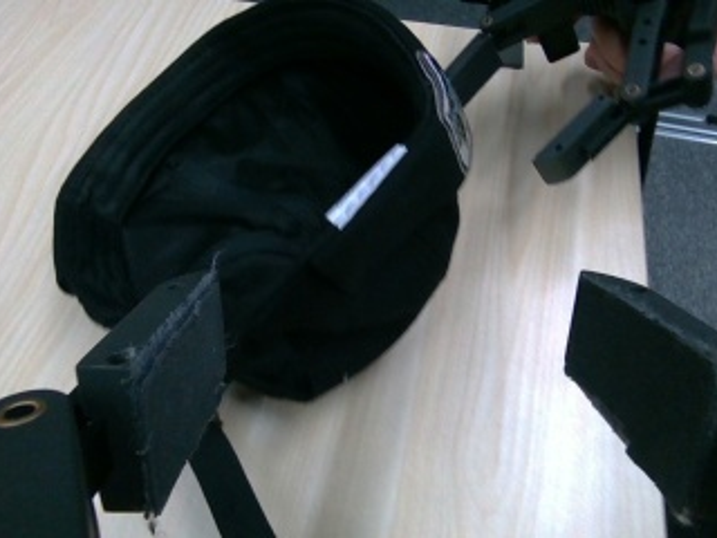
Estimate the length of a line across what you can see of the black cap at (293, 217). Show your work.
Real span ≈ 17.4 cm
Edge pixels: (156, 80), (404, 328)
Span in the image = √((404 - 156)² + (328 - 80)²) = 351 px
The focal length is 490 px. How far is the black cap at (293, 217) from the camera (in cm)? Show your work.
Depth = focal length · real span / span in the image = 490 · 17.4 / 351 = 24.3 cm
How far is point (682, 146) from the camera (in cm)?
118.0
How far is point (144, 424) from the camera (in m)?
0.068
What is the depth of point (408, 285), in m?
0.199
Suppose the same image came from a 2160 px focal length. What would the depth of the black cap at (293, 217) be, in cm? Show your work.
Depth = focal length · real span / span in the image = 2160 · 17.4 / 351 = 107.1 cm
